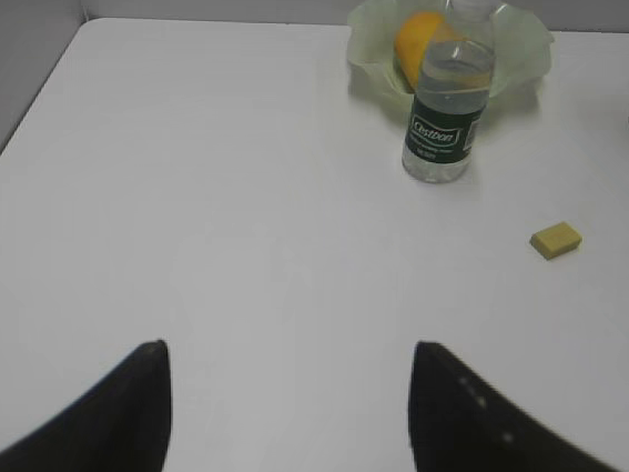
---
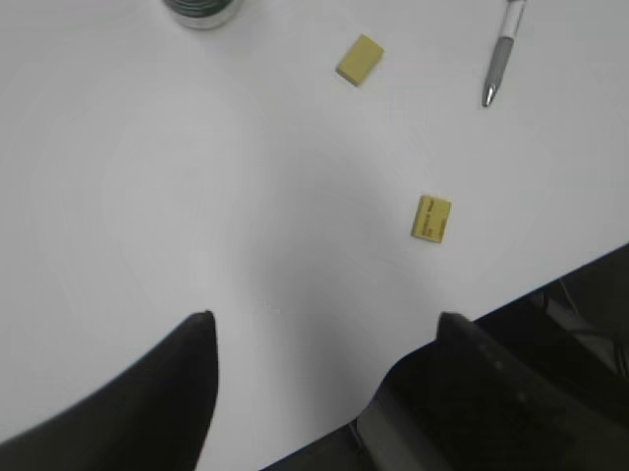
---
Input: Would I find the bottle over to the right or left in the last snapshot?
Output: Left
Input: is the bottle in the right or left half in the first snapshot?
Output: Right
